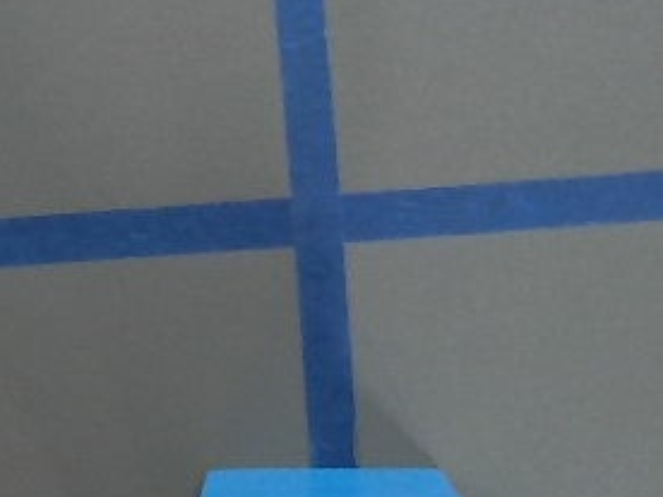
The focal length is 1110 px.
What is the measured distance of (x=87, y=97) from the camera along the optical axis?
0.733ft

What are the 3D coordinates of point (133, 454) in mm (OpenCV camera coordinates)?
(-40, 42, 227)

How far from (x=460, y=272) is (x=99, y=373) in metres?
0.076

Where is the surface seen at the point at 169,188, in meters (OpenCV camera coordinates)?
(-0.033, -0.012, 0.225)

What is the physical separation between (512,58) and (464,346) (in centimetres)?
5.9

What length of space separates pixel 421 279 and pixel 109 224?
64 mm

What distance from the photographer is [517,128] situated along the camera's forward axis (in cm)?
22.8

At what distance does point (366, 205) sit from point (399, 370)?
0.113ft

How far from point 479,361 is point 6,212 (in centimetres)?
10.1

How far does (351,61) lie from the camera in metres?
0.226

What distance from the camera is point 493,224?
8.98 inches

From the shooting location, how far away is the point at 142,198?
0.225 m

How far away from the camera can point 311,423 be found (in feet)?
0.748

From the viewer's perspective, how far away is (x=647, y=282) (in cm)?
23.0

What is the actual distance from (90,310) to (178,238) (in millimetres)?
23

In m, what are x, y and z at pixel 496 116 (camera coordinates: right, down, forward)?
(0.033, -0.027, 0.227)

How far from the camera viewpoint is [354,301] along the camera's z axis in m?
0.227

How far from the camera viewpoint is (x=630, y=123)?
229mm
